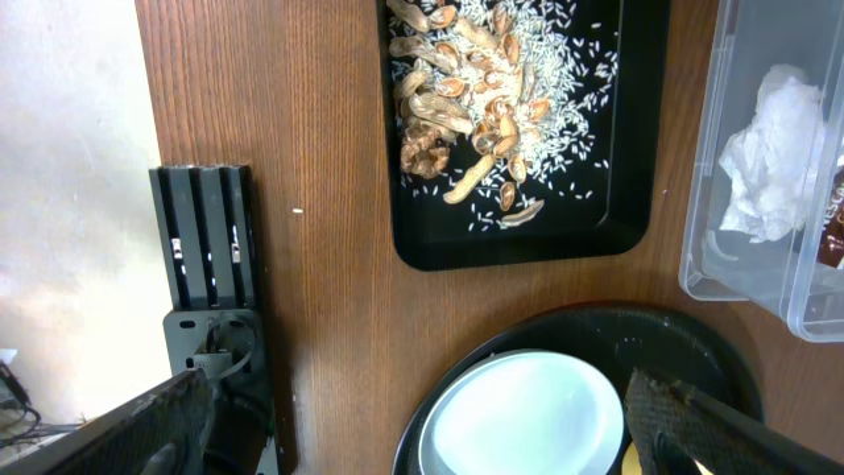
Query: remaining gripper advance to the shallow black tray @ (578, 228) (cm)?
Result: about 24.5 centimetres
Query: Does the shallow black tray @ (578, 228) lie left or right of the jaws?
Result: right
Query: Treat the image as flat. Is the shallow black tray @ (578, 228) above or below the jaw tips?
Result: above
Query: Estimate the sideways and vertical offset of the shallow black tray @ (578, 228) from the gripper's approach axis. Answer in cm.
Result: right by 12.6 centimetres and down by 7.3 centimetres
